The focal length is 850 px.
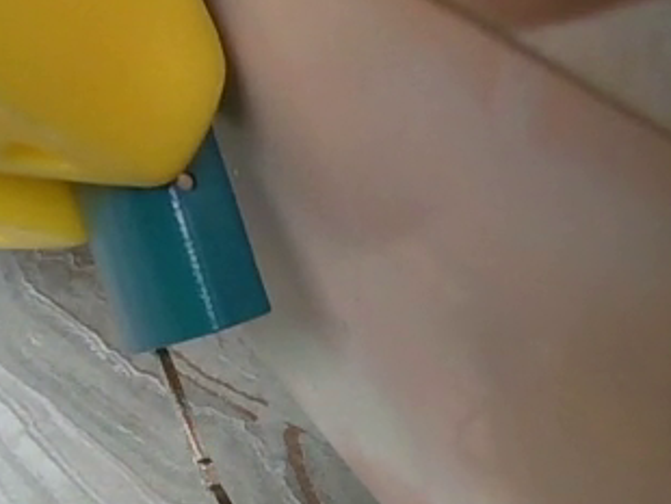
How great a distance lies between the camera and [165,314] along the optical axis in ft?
0.266

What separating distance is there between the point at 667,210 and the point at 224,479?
0.389 feet

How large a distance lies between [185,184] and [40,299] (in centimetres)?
10.4

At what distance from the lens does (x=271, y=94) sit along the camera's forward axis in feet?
0.256

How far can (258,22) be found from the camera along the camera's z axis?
0.242 ft

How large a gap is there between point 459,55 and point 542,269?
16 millimetres

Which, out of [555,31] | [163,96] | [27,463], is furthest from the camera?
[27,463]

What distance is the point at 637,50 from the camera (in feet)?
0.144

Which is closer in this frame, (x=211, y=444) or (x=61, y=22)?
(x=61, y=22)

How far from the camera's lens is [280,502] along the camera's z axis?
0.493 feet

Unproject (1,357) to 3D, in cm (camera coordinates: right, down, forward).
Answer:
(-6.7, 2.1, 16.2)

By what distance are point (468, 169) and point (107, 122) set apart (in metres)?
0.029

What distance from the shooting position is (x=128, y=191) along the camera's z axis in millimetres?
80

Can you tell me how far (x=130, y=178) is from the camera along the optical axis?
2.91 inches

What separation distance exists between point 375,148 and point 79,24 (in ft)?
0.083

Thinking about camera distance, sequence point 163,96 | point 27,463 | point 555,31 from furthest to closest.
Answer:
point 27,463 → point 163,96 → point 555,31

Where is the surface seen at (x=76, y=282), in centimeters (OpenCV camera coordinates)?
(-5.4, 0.6, 17.3)

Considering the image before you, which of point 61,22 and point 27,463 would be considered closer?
point 61,22

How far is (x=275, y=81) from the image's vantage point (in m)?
0.076

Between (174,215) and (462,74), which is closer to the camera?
(462,74)

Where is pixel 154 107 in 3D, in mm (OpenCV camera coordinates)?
(-16, -13, 72)

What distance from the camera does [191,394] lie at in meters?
0.160
